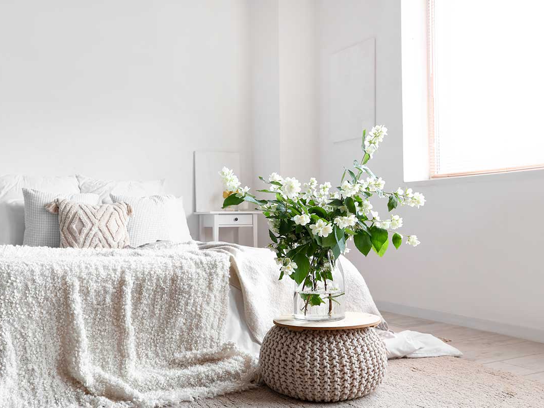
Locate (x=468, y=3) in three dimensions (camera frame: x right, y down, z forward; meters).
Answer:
(1.30, -1.32, 3.64)

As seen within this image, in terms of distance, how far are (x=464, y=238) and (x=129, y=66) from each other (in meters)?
2.92

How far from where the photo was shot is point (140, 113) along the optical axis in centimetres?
453

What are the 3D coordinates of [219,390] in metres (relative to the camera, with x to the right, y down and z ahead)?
(-0.20, 0.73, 2.12)

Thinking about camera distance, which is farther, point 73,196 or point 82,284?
point 73,196

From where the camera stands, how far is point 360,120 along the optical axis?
14.1ft

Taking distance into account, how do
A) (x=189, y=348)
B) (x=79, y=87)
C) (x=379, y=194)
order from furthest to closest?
(x=79, y=87) → (x=189, y=348) → (x=379, y=194)

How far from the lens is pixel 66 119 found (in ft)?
13.8

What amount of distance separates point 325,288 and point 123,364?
830 mm

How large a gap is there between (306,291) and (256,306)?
1.56ft

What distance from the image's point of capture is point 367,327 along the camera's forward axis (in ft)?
6.77

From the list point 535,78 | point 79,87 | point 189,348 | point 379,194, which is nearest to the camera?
point 379,194

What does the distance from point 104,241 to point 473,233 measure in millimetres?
2234

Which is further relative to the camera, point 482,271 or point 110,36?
point 110,36

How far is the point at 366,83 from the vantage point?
425cm

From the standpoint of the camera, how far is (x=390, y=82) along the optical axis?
13.2 feet

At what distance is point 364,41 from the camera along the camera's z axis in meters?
4.30

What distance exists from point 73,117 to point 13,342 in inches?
106

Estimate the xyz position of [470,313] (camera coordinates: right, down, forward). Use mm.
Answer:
(1233, 682, 3425)

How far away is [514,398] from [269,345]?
94 centimetres

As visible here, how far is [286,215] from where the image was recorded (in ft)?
6.44

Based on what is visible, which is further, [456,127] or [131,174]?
[131,174]

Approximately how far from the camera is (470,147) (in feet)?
11.9
